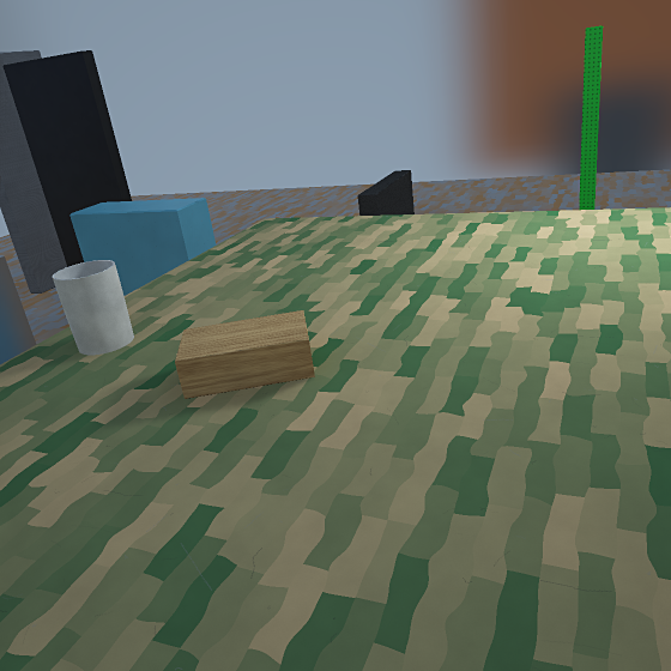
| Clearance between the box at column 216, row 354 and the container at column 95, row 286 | 138 millimeters |
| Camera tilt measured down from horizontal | 24° |
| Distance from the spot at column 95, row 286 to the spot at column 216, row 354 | 236 millimeters |
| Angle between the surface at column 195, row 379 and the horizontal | 90° |
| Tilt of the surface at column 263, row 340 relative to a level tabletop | 2° |
